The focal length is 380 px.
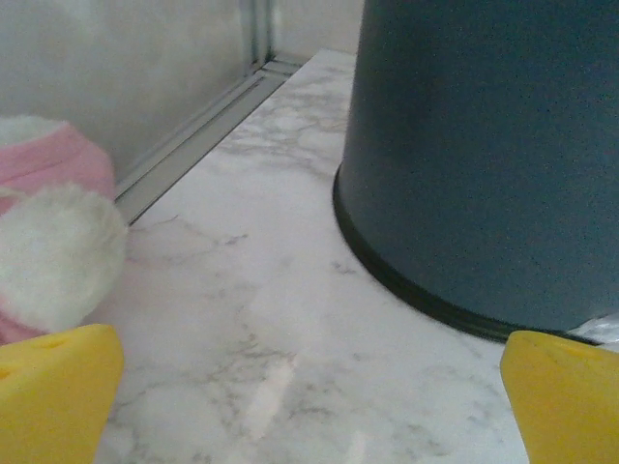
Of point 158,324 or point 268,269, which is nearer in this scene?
point 158,324

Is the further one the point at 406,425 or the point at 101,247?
the point at 406,425

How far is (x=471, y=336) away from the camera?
0.702 ft

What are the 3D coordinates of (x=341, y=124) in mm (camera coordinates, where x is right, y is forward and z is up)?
(32, 363, 102)

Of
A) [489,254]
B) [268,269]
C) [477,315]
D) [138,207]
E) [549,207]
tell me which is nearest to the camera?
[549,207]

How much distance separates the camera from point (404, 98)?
16.9cm

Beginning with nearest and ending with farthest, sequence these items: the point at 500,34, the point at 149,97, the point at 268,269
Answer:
the point at 500,34, the point at 268,269, the point at 149,97

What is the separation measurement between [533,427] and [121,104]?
0.365 metres

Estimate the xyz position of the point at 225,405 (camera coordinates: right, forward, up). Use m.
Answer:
(-0.040, 0.184, -0.086)

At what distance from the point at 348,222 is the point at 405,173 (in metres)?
0.073

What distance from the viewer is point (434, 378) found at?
0.647 feet

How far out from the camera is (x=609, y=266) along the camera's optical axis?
165 mm

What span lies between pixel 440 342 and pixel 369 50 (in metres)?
0.160

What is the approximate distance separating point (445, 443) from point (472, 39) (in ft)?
0.568

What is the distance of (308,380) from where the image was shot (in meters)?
0.194

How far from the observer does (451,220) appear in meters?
0.180

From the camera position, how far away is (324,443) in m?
0.174

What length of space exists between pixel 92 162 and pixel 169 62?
0.644ft

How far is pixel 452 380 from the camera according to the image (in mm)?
197

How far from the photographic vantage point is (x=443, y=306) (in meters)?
0.215

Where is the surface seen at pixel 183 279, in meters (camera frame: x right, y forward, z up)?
(-0.077, 0.234, -0.031)

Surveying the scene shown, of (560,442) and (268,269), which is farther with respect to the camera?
(268,269)
